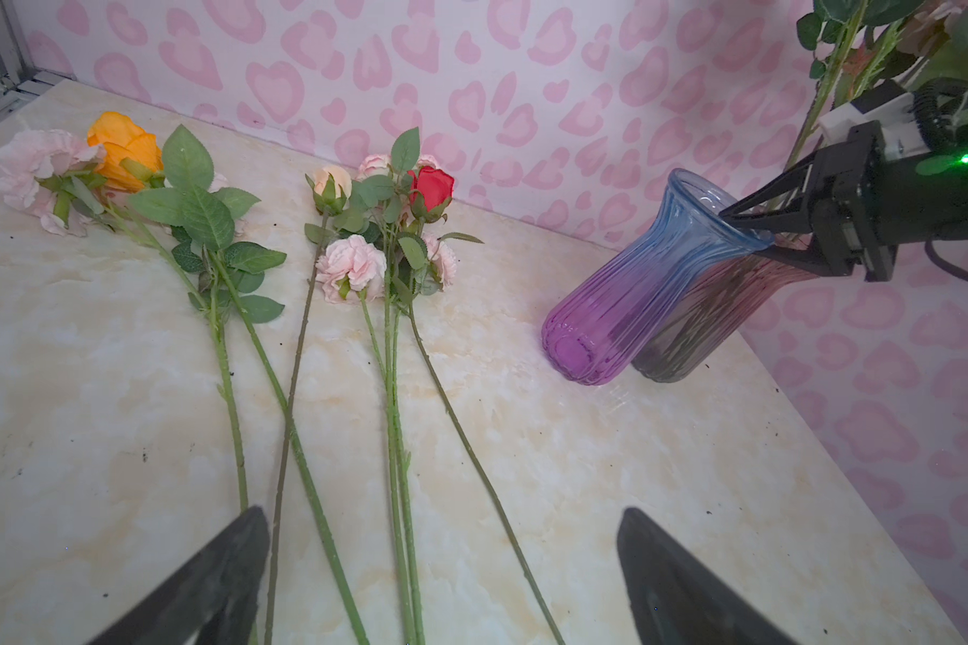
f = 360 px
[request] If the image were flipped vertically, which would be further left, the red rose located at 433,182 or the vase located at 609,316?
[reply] the red rose
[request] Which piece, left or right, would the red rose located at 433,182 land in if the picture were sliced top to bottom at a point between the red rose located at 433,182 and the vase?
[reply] left
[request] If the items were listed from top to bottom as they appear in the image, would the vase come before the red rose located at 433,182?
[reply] no
